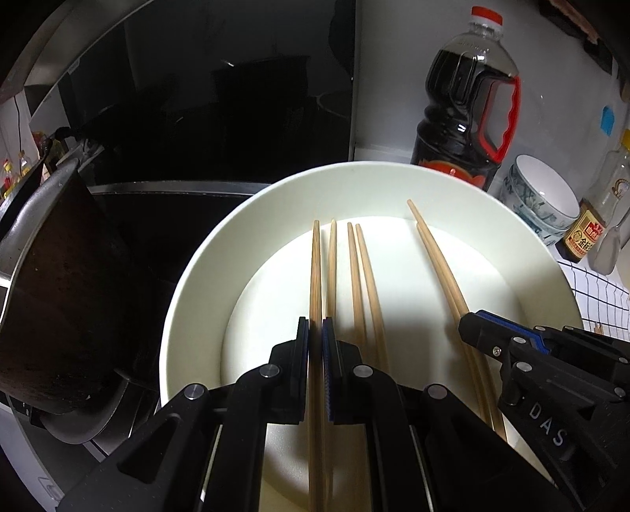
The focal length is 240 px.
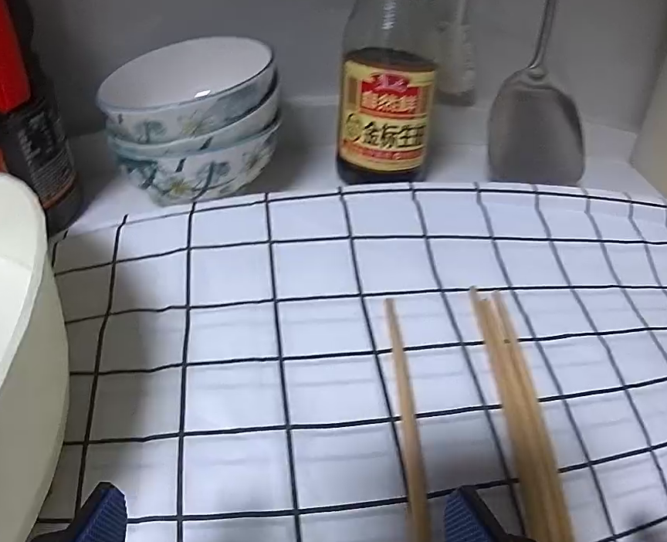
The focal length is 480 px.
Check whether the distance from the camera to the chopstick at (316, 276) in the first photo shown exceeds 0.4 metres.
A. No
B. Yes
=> A
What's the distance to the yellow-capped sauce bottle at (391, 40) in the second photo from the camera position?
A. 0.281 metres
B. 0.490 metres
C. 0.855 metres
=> A
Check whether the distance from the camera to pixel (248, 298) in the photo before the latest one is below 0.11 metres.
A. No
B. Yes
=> A
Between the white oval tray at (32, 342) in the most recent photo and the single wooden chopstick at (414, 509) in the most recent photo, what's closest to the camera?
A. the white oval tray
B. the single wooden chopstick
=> A
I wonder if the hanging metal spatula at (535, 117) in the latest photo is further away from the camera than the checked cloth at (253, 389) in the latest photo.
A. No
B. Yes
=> B
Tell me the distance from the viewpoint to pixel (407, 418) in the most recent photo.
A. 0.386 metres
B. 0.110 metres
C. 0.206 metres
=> C
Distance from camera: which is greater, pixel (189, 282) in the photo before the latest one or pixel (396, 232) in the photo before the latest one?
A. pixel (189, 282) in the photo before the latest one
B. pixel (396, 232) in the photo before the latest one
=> B
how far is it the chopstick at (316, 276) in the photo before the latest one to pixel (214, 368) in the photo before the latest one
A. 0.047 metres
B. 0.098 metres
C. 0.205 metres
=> B
